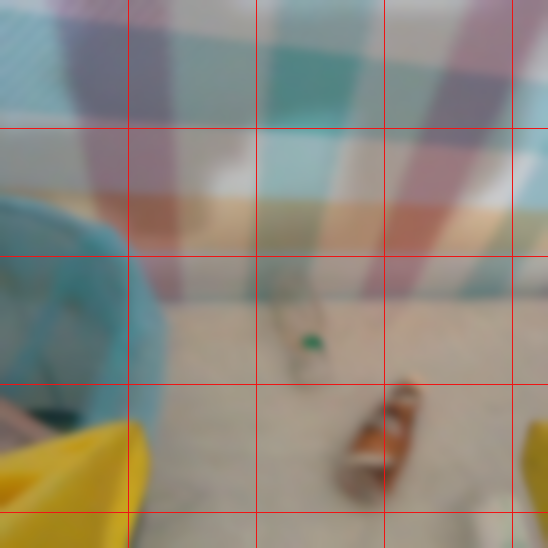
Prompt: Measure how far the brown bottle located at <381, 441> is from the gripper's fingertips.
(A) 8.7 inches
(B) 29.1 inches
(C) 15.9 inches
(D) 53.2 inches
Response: (C) 15.9 inches

